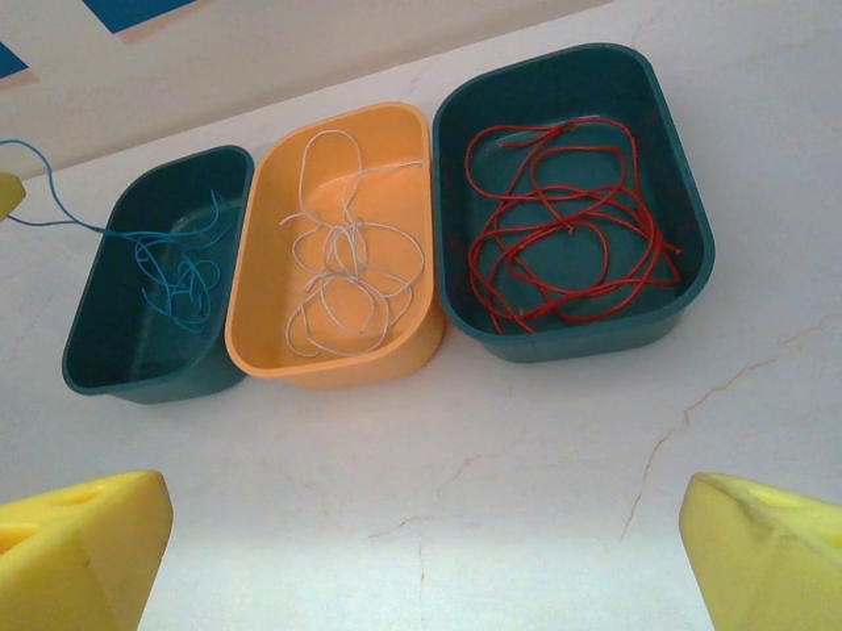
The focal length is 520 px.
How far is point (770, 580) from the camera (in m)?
0.07
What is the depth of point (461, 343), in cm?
38.7
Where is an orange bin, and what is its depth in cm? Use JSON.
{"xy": [390, 132], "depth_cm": 46.1}
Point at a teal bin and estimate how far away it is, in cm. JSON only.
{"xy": [595, 79], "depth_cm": 40.9}
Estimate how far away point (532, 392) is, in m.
0.35
